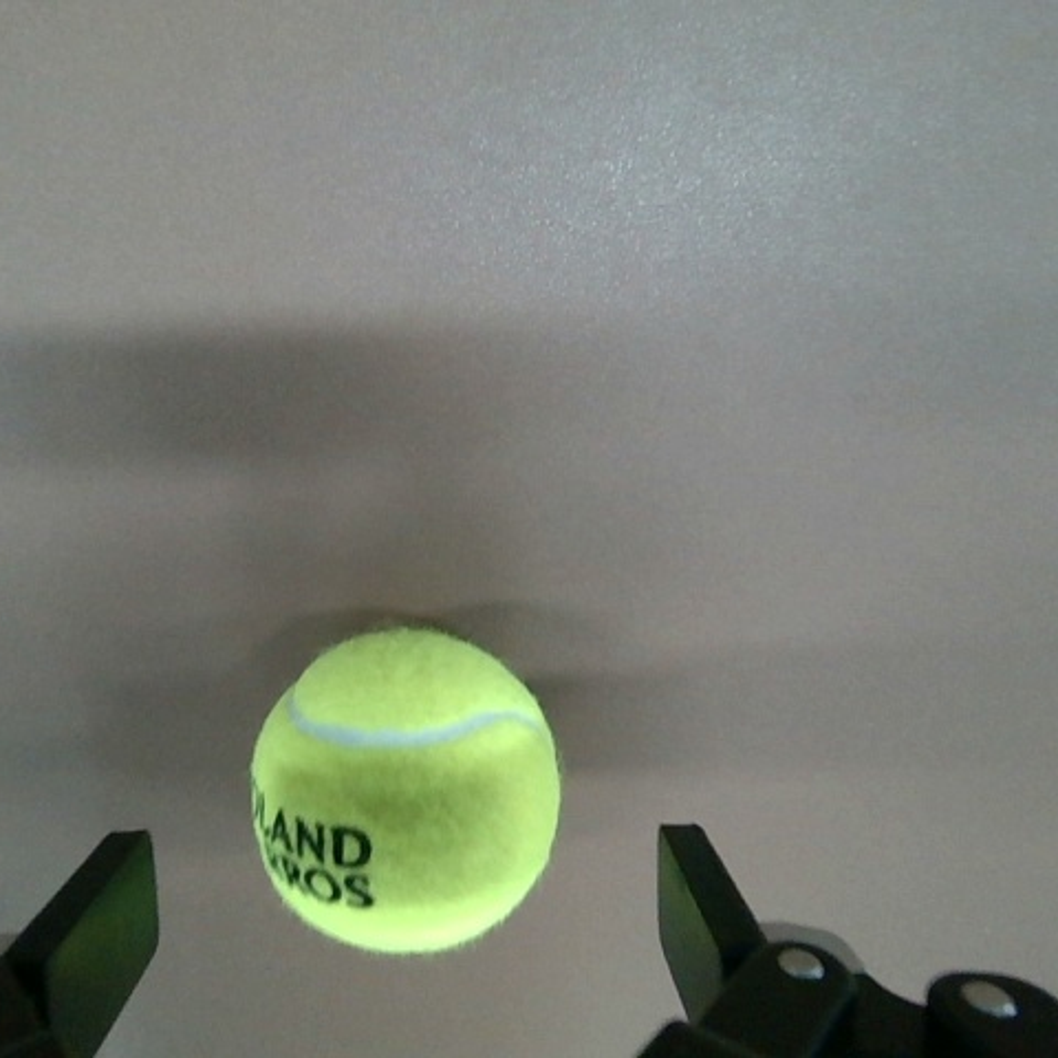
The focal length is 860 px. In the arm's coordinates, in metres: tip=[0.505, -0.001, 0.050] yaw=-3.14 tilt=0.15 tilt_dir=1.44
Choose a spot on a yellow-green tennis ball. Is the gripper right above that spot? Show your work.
Yellow-green tennis ball: at (406, 781)
Going straight down, the gripper lands at: (407, 842)
Gap right in the picture ≈ 0.000 m
Gap up in the picture ≈ 0.012 m
Picture right, in the arm's axes = (cos(yaw), sin(yaw)) = (cos(-3.14), sin(-3.14)) = (-1.000, -0.002)
Picture up, in the arm's axes = (-sin(yaw), cos(yaw)) = (0.002, -1.000)
Move = gap right × picture right + gap up × picture up = 0.000 × (-1.000, -0.002) + 0.012 × (0.002, -1.000) = (0.000, -0.012) m
New position = tip + move = (0.505, -0.001) + (0.000, -0.012) = (0.505, -0.013) m
Length of the move = √(0.000² + (-0.012)²) = 0.012 m
Lined up (within 0.02 m)? 0.012 < 0.02, so yes
